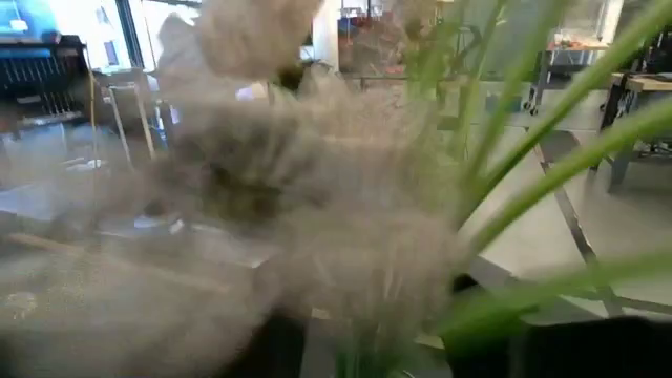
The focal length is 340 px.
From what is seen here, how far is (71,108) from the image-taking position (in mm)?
1936

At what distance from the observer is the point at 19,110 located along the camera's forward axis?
1.739 m

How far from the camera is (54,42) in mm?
1828

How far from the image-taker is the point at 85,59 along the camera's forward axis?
196.1cm

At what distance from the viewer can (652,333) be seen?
3.9cm

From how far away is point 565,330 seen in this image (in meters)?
0.052
